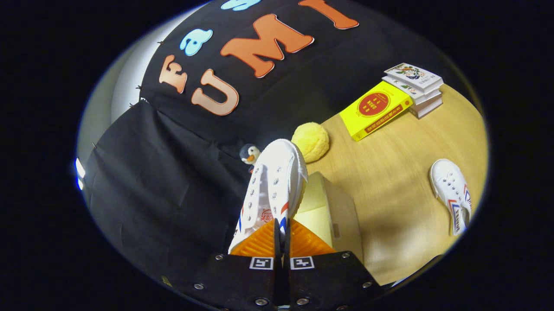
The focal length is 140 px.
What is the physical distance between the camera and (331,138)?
0.571 meters

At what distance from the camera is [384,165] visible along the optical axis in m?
0.317

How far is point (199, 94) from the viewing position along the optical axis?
677 millimetres

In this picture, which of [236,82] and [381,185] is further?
[236,82]

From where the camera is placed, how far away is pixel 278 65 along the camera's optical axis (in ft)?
1.679

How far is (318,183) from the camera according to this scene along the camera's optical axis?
27.5cm

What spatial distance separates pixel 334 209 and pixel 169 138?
3.781ft

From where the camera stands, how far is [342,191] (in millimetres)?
302

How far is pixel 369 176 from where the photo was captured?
34.0 cm

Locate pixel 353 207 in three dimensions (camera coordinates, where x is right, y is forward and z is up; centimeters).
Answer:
(17.6, 30.4, -13.3)

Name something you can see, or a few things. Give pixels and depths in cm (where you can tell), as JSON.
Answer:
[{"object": "yellow book", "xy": [375, 109], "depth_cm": 37.8}, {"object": "open storage box", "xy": [336, 211], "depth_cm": 22.5}, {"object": "small penguin toy", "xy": [249, 154], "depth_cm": 63.2}, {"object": "yellow round plush", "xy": [310, 141], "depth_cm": 48.6}, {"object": "wooden table", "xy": [389, 172], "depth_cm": 29.4}, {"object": "white canvas shoe", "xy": [272, 186]}]

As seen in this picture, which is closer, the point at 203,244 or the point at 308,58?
the point at 308,58

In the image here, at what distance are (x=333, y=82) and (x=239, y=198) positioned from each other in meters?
1.053

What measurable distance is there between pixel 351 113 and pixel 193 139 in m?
1.036

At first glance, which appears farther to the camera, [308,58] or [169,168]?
[169,168]

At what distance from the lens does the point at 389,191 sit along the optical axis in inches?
10.54

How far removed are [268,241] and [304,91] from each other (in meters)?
0.705

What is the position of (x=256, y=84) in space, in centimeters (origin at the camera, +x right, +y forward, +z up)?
(-13.4, 61.5, 44.4)
